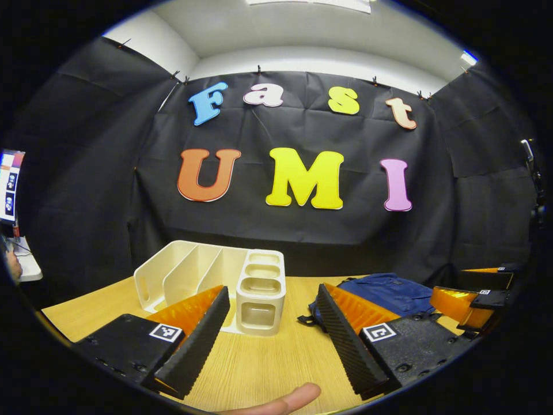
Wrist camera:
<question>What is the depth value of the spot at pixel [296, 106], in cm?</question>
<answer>I'd say 82.6 centimetres.</answer>
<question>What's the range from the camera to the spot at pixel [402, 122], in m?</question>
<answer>Roughly 0.734 metres from the viewpoint.</answer>
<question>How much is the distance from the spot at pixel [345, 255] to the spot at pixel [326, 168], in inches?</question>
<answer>~17.8 inches</answer>
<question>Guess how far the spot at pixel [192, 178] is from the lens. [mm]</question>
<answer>About 780 millimetres from the camera.</answer>
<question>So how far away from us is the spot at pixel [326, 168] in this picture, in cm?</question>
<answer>That's 79.0 centimetres.</answer>
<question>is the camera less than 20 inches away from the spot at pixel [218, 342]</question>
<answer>Yes</answer>
